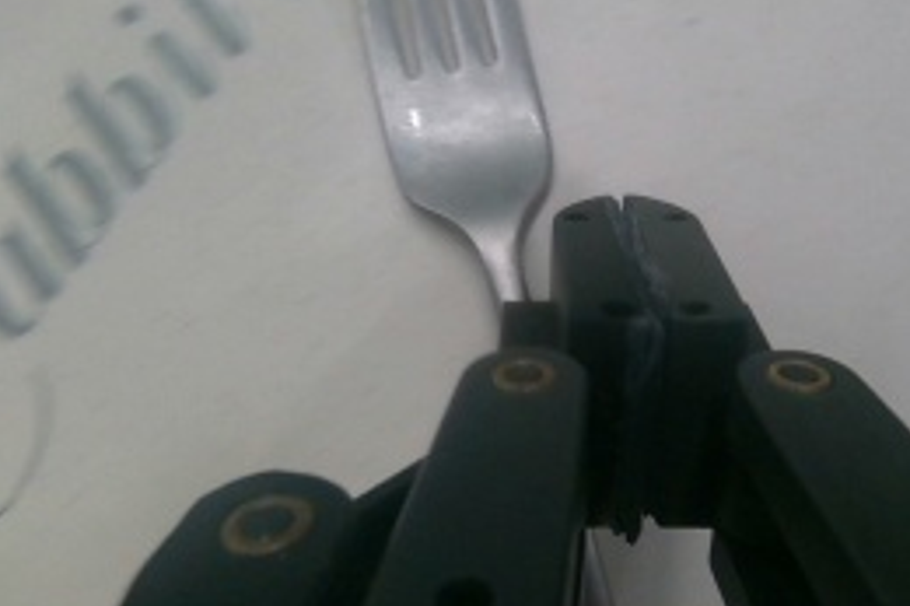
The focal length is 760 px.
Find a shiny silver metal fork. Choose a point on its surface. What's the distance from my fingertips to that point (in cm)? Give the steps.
Where the fingertips would meet: at (600, 303), depth: about 10.8 cm
Shiny silver metal fork: at (453, 89), depth: about 11.5 cm
Forward = object depth - fingertip depth = 11.5 - 10.8 = 0.7 cm
Right of the fingertips: about -2.2 cm
Down from the fingertips: about -3.3 cm
Distance = sqrt(forward^2 + right^2 + down^2) = sqrt(0.7^2 + (-2.2)^2 + (-3.3)^2) = 4.0 cm
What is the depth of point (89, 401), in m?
0.103
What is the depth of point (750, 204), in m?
0.119
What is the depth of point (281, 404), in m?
0.107
